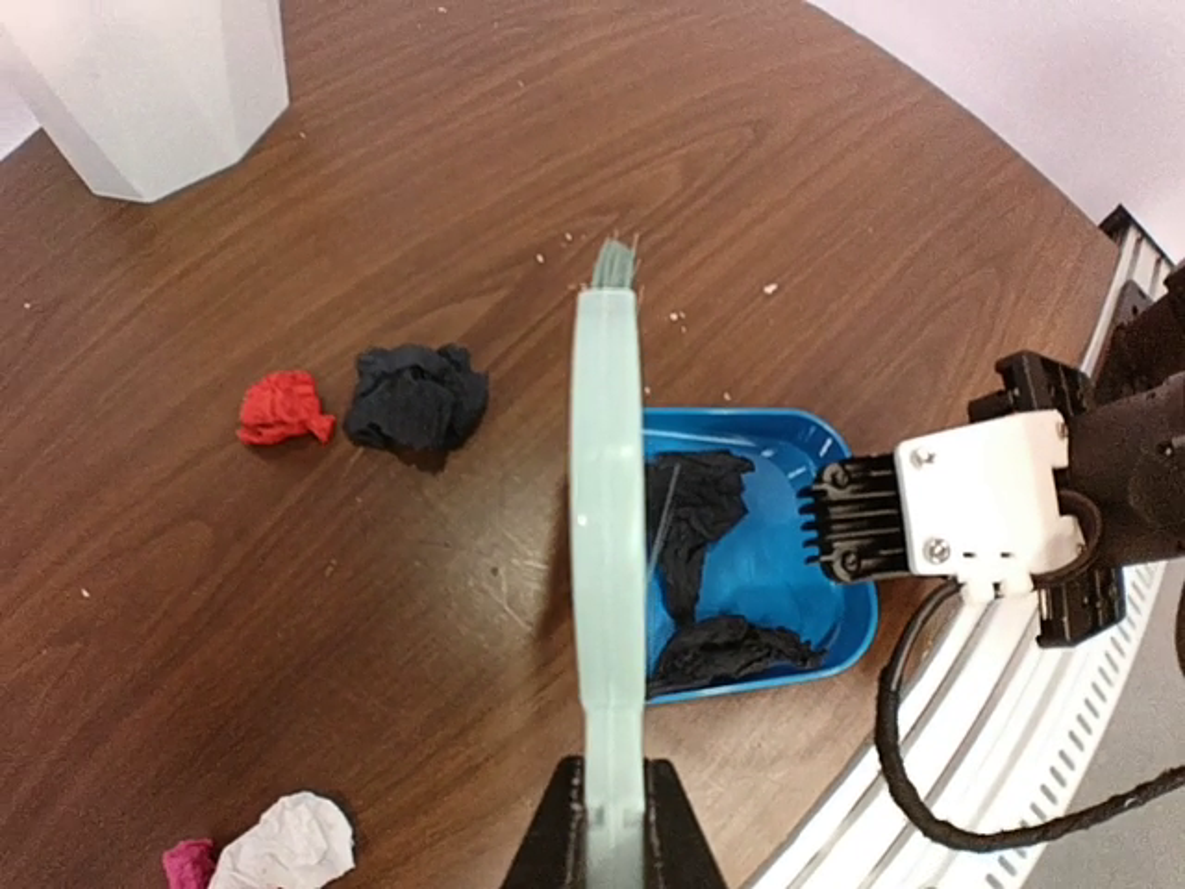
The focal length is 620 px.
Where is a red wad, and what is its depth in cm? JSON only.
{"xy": [284, 404], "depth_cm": 23.7}
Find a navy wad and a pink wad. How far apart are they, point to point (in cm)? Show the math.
Navy wad: at (415, 397), depth ≈ 24.4 cm
Pink wad: at (189, 863), depth ≈ 16.3 cm
Gap across the image ≈ 19.2 cm
Depth gap = 24.4 − 16.3 = 8.1 cm
Total distance = √(gap across the image² + depth gap²) = √(19.2² + 8.1²) = 20.8 cm
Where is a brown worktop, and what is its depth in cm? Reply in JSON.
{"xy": [554, 167], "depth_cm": 33.8}
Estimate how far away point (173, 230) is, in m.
0.29
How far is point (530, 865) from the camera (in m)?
0.06
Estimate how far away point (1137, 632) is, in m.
0.27
